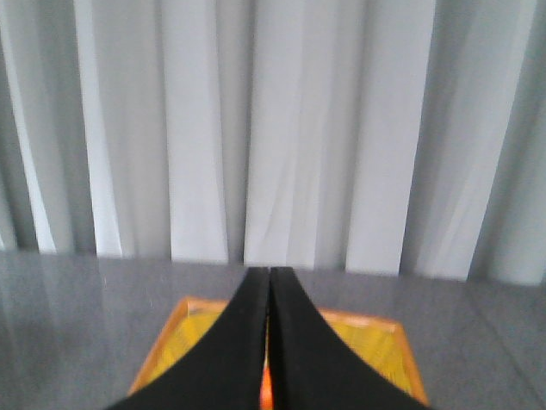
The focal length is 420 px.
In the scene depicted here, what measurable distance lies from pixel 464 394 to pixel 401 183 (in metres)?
0.306

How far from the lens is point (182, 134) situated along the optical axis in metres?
0.678

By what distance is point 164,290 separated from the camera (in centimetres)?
70.4

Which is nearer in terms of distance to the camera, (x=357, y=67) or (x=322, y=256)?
(x=357, y=67)

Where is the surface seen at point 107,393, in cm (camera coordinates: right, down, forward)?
(-19.9, 22.5, 51.6)

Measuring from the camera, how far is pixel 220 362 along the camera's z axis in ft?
0.233

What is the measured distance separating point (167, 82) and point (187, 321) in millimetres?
358

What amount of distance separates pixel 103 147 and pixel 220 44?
0.823 ft

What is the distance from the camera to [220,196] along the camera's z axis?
71.7 cm

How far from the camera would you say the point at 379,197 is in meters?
0.687

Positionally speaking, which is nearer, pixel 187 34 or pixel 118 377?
pixel 118 377

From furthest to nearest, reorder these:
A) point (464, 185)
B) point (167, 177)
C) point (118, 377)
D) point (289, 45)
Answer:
point (167, 177)
point (464, 185)
point (289, 45)
point (118, 377)

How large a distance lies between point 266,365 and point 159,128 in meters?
0.643

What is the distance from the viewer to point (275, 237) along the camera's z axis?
0.736 meters

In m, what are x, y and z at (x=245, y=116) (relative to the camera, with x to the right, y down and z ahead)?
(-0.046, -0.144, 0.683)

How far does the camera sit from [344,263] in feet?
2.542

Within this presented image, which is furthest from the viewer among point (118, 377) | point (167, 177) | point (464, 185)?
point (167, 177)

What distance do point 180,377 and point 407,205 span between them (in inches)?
27.62

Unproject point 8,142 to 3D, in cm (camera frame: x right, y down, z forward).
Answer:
(-45.8, -10.8, 73.6)

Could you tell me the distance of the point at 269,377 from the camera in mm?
88

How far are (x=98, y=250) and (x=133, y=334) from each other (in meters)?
0.242

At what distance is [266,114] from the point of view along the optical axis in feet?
2.118

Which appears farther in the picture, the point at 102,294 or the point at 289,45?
the point at 102,294
